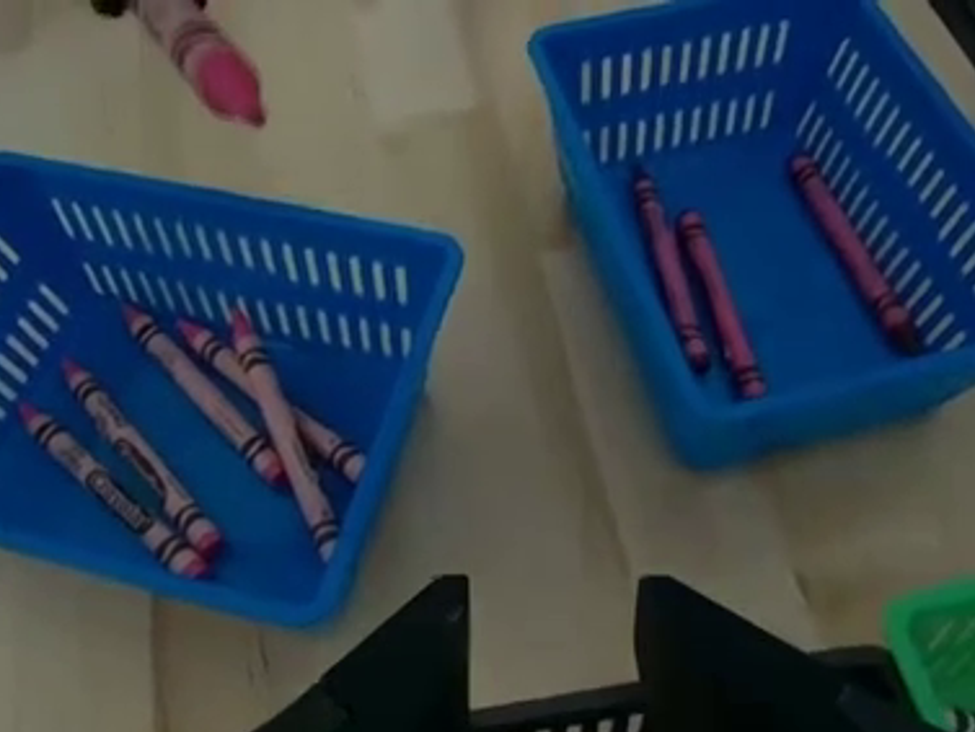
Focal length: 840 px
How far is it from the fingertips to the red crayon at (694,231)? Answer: 21.3 cm in a straight line.
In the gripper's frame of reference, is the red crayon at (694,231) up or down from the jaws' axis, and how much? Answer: It's 3.5 cm up.
